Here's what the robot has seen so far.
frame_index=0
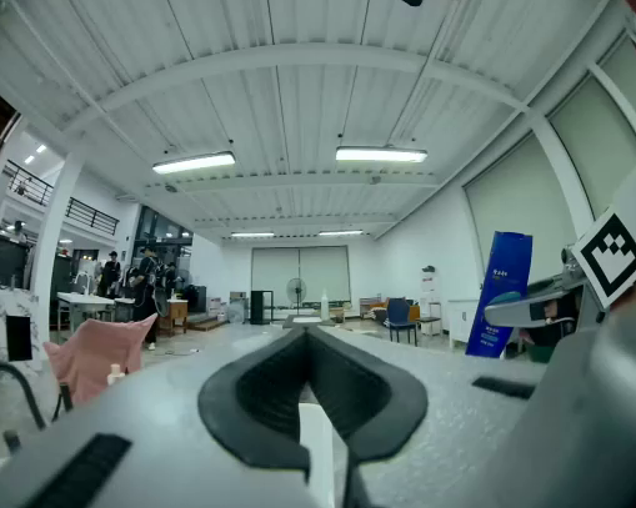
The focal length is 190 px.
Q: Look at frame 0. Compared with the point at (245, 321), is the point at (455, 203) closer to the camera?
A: yes
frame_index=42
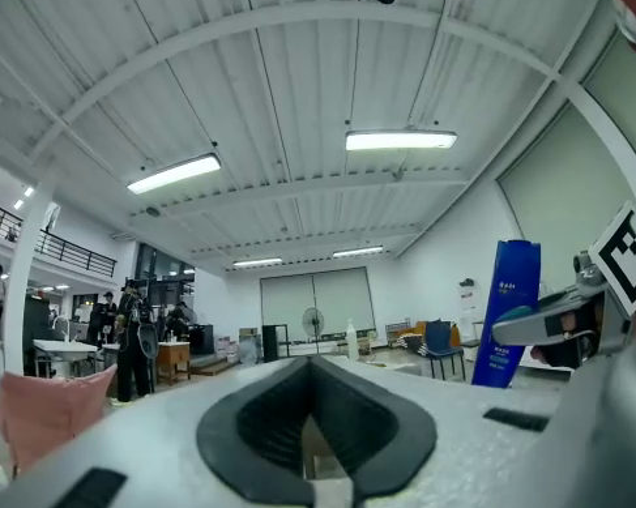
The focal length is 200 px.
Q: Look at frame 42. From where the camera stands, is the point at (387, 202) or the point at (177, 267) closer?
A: point at (387, 202)
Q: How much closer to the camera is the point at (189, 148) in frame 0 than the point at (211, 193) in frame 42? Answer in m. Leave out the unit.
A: 0.57
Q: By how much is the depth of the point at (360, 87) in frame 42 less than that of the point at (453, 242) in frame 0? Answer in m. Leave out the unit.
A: 1.76
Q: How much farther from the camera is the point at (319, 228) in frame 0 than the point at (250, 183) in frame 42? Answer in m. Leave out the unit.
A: 2.84
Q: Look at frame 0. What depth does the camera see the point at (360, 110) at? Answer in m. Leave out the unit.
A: 1.69
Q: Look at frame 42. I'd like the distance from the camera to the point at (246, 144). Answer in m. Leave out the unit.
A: 1.87
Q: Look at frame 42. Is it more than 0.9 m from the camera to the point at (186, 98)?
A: yes
